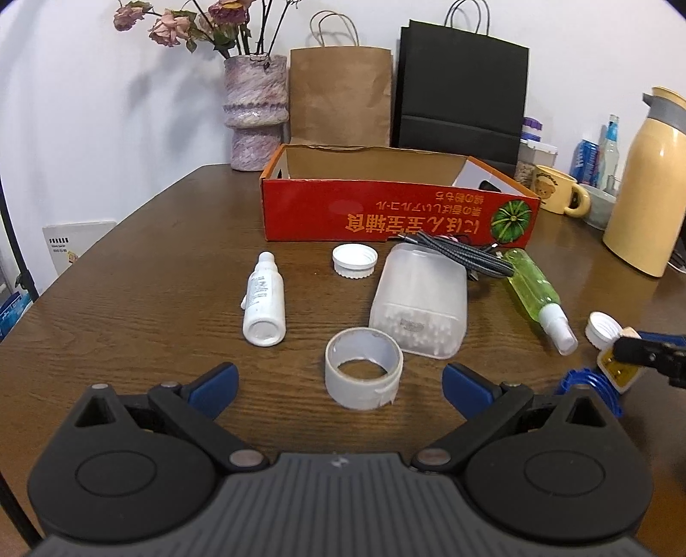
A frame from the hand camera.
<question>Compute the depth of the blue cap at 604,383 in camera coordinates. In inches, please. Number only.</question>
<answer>6.1</answer>
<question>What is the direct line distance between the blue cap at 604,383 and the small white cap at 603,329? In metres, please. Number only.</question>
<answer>0.083</answer>
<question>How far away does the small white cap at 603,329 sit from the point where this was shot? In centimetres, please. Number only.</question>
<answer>21.2</answer>
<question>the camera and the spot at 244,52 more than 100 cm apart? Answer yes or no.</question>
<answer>no</answer>
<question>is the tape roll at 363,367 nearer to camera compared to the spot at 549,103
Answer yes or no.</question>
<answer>yes</answer>
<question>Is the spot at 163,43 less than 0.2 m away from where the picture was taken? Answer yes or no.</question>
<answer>no</answer>
